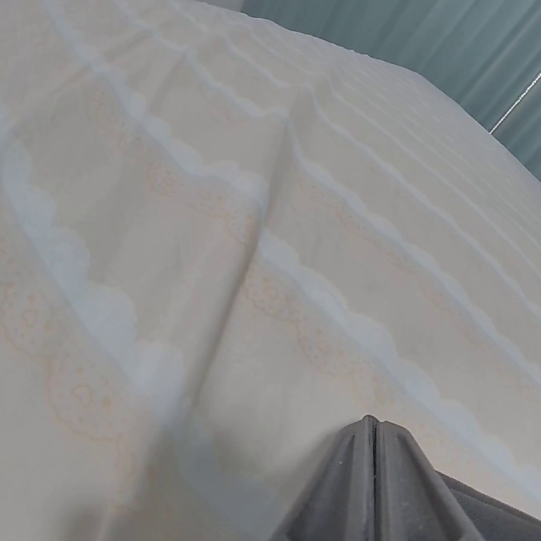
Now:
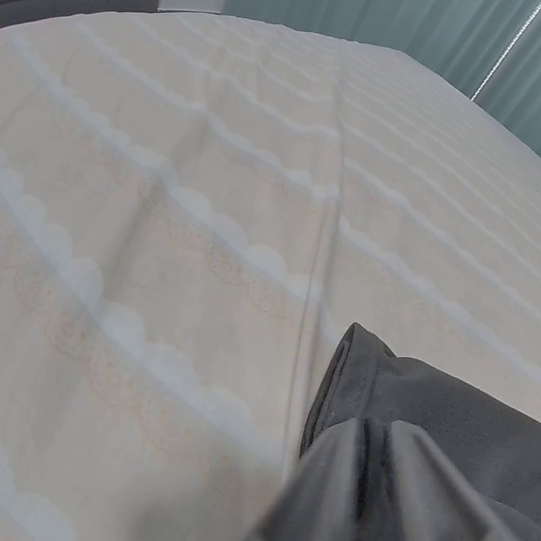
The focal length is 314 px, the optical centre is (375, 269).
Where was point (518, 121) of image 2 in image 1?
[540, 162]
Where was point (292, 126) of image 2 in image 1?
[178, 167]
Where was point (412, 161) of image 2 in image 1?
[414, 234]
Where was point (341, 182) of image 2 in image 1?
[233, 316]
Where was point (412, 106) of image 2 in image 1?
[424, 136]
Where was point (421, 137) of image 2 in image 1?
[432, 186]
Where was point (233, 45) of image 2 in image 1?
[170, 32]
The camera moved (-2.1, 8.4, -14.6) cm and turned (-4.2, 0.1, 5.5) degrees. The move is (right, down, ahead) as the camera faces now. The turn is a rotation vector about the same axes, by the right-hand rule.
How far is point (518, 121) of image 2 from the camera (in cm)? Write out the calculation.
In image 1: (540, 162)
Lens distortion: too large to triangulate
Depth by eye: about 130.4 cm
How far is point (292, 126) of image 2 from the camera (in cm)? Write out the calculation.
In image 1: (178, 167)
Lens distortion: too large to triangulate
Depth by eye: about 27.2 cm
